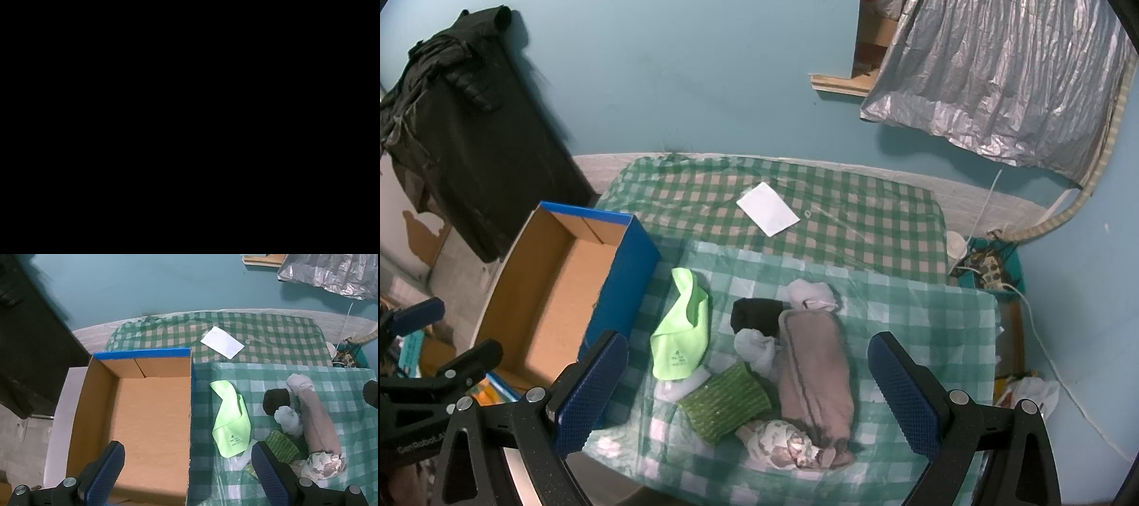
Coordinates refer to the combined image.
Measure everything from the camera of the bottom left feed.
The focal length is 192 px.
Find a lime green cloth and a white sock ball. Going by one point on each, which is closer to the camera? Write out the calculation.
Lime green cloth: at (229, 423), depth ≈ 39.6 cm
White sock ball: at (290, 418), depth ≈ 33.4 cm
Depths: 33.4 < 39.6
Answer: white sock ball
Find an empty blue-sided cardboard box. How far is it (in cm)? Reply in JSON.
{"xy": [137, 417], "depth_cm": 42.8}
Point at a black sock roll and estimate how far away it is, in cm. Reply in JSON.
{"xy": [276, 401], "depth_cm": 36.4}
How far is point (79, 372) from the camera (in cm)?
50.9
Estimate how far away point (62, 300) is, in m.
0.784
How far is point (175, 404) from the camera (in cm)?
43.2
